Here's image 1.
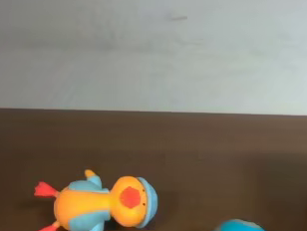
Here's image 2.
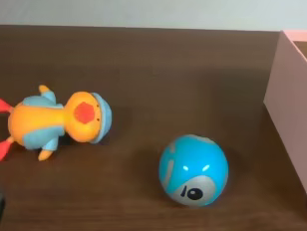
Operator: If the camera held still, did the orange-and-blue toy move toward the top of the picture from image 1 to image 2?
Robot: yes
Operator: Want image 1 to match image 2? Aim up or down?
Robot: down
